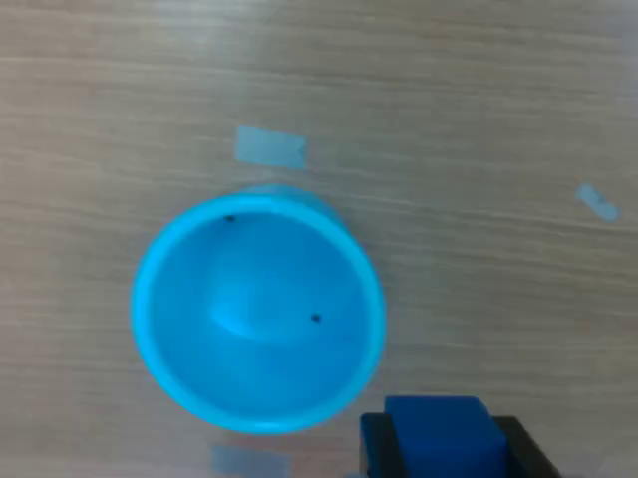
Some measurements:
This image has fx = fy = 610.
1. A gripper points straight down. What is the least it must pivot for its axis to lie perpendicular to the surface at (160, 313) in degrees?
86°
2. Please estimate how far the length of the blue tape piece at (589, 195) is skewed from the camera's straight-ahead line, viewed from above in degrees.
54°
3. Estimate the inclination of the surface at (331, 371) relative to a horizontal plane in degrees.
88°
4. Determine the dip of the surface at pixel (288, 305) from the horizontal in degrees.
5°
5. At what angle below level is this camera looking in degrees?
74°
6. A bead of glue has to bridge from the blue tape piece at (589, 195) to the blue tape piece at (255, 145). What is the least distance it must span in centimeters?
13.1 cm
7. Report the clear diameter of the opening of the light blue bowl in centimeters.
9.0 cm
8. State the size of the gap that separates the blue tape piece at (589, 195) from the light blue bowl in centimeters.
10.8 cm
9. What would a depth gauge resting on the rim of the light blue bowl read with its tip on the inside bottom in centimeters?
7.1 cm
